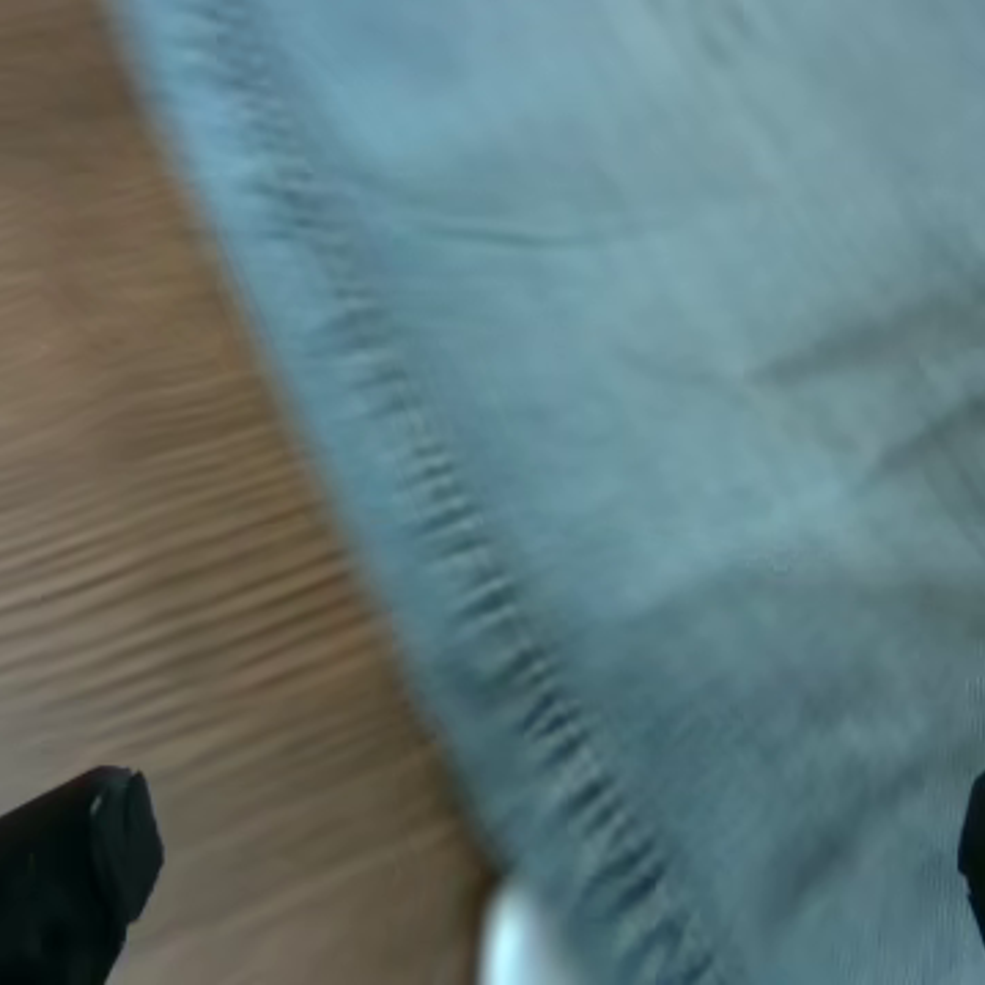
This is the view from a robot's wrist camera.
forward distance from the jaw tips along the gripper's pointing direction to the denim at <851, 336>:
3.9 in
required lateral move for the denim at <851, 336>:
Right
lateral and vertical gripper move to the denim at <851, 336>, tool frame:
2.2 in right; 1.0 in up
